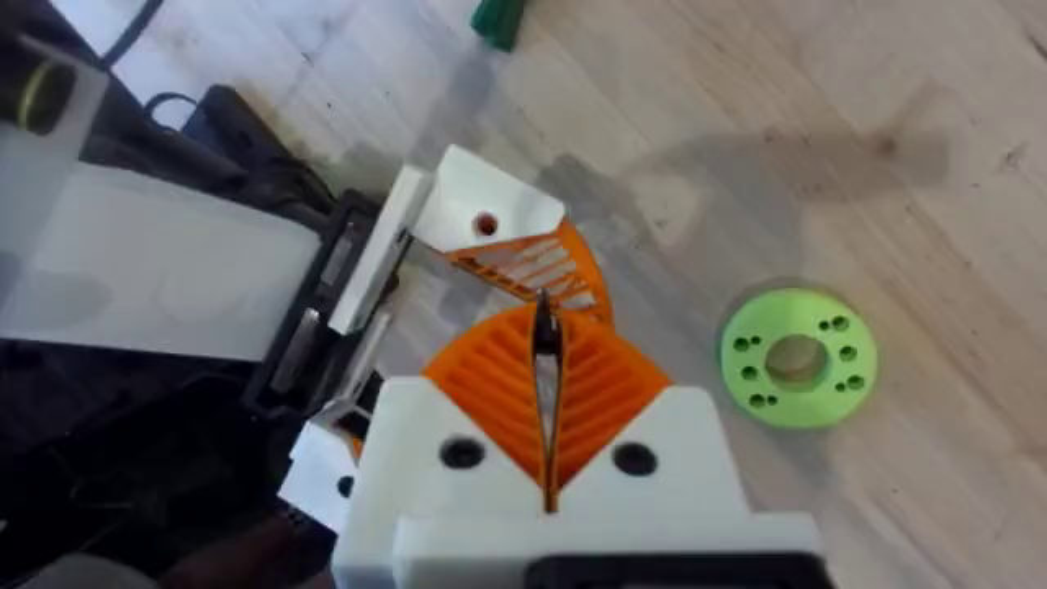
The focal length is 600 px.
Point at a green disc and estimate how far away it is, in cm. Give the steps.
Location: (805, 398)
Edges: (798, 288), (798, 427)
Apparent size = 427 − 288 = 139 px
Physical size ≈ 8.9 cm
Distance from the camera = focal length × physical size / apparent size = 600 × 8.9 / 139 = 38.4 cm
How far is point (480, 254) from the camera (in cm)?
24.6
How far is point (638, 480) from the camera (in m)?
0.127
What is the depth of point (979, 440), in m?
0.367
